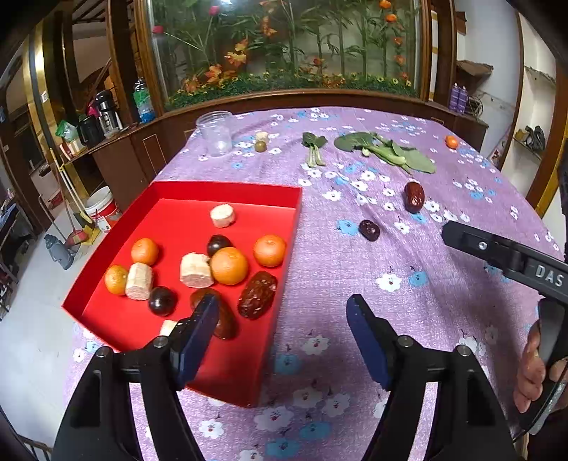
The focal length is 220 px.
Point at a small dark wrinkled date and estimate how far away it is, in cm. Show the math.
Location: (257, 296)
Endpoints: (246, 318), (269, 273)
Apparent size = √((269 - 246)² + (318 - 273)²) = 51 px
Actual size ≈ 4.2 cm
Distance from the camera = focal length × actual size / apparent size = 220 × 4.2 / 51 = 18.1 cm
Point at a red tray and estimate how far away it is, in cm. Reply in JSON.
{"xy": [170, 213], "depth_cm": 28.3}
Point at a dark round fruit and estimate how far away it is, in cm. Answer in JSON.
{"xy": [162, 300], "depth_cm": 17.0}
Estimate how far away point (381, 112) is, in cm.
60.2
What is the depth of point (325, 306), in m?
0.185
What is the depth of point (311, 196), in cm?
29.4
